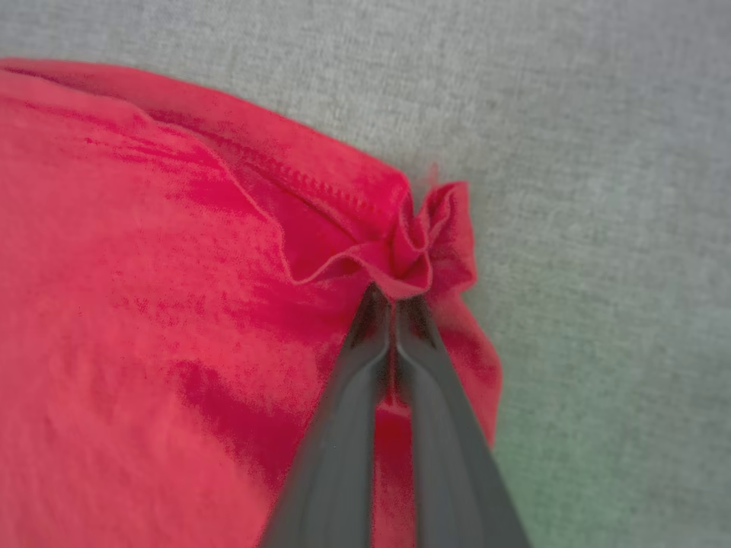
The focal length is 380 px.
For this photo, is the spot at 124,362 or the spot at 693,167 closer to the camera?
=> spot at 693,167
More than 2 inches between the camera and the spot at 326,209? (yes/no)
=> Yes
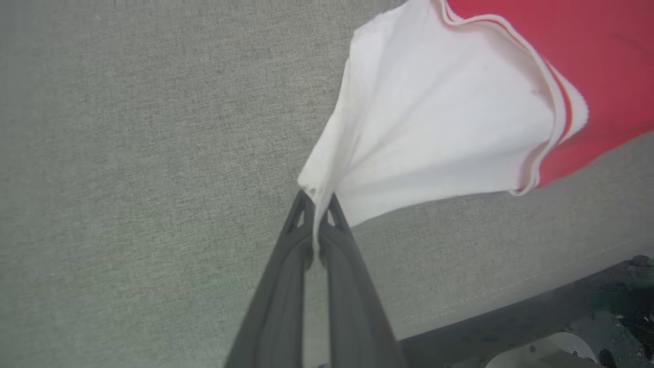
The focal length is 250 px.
More than 4 inches between the camera and the white short sleeve at pixel 434,117? (yes/no)
=> Yes
